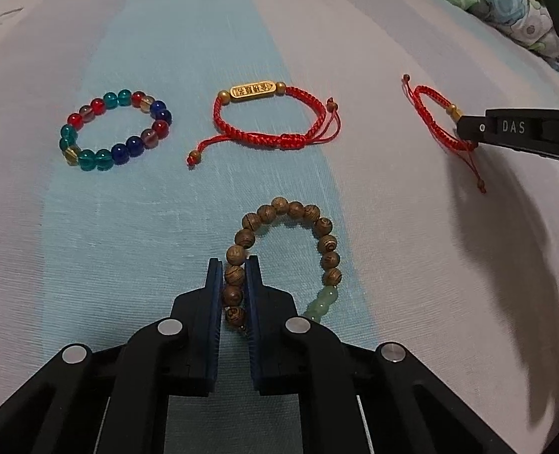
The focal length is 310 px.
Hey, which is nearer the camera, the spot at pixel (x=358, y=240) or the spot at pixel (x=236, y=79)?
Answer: the spot at pixel (x=358, y=240)
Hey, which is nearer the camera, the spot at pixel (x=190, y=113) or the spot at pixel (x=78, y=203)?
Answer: the spot at pixel (x=78, y=203)
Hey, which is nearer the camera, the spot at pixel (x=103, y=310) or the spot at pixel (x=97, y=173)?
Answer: the spot at pixel (x=103, y=310)
